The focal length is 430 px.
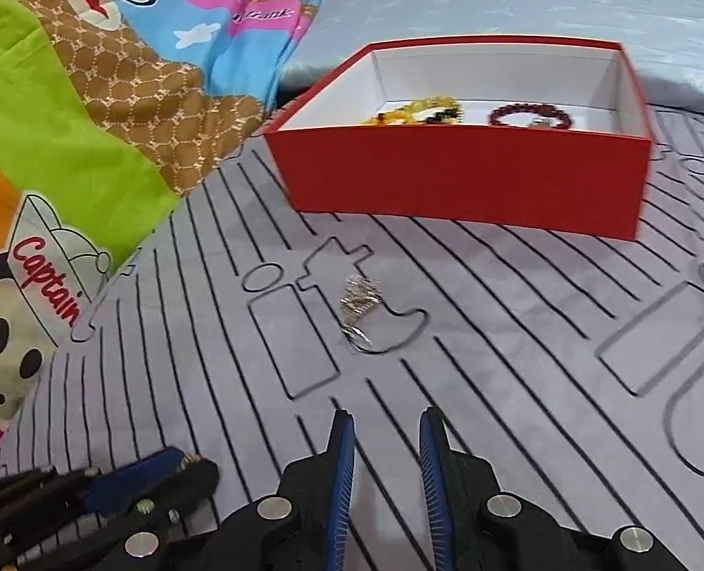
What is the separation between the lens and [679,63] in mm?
285

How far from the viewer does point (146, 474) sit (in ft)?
0.545

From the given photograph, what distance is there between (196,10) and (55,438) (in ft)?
1.880

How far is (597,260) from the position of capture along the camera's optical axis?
0.206m

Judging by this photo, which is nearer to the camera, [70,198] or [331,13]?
[70,198]

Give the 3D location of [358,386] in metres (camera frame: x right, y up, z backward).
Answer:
(0.003, -0.047, -0.198)

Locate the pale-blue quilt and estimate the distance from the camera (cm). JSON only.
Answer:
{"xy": [628, 13], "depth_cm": 41.6}

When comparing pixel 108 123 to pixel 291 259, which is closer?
pixel 291 259

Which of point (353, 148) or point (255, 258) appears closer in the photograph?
point (353, 148)

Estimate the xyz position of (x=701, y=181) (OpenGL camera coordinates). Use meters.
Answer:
(0.238, 0.078, -0.224)

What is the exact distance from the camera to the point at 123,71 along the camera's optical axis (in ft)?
1.310

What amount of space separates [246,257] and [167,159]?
0.772ft

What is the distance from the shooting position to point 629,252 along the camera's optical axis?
0.665 feet

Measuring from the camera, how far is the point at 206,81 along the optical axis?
47.7 centimetres

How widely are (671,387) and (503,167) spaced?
13.8 cm

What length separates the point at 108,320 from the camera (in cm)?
28.7

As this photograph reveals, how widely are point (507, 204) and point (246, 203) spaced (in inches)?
7.81

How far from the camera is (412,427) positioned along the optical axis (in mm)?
177
